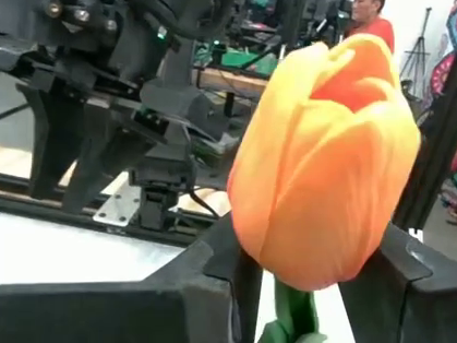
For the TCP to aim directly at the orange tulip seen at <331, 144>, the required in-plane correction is 0.2 centimetres right and 3.4 centimetres up.
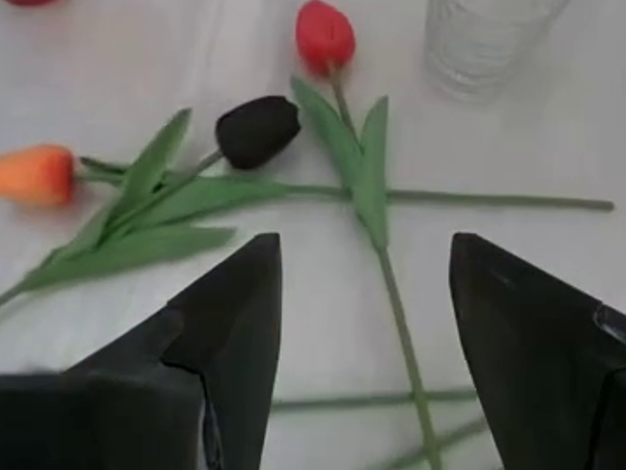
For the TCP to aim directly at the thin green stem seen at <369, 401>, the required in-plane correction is 1.4 centimetres right and 13.0 centimetres down.
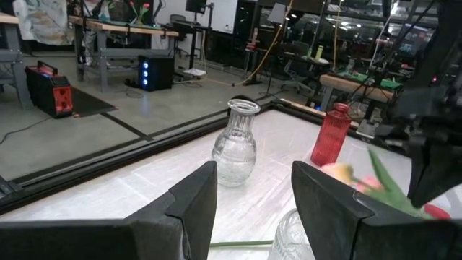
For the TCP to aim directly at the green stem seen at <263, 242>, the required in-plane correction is 2.7 centimetres right and 17.0 centimetres down.
